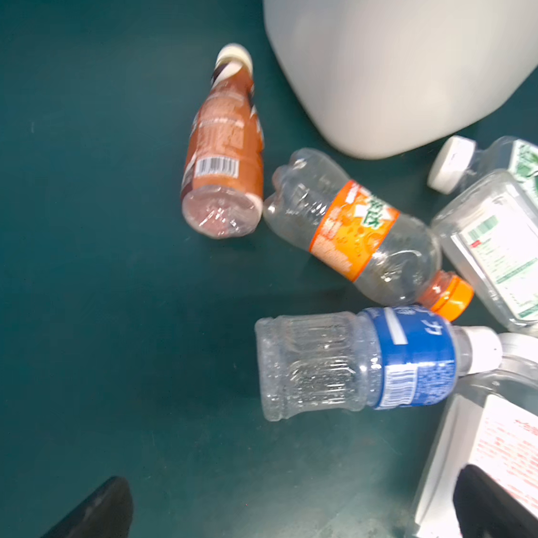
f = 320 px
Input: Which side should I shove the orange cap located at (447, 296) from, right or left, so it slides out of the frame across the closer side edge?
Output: left
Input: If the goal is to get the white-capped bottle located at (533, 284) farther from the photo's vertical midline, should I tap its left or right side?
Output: left
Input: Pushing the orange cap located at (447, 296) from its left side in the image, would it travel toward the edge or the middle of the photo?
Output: the edge
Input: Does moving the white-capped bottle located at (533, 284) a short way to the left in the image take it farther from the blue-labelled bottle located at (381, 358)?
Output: no
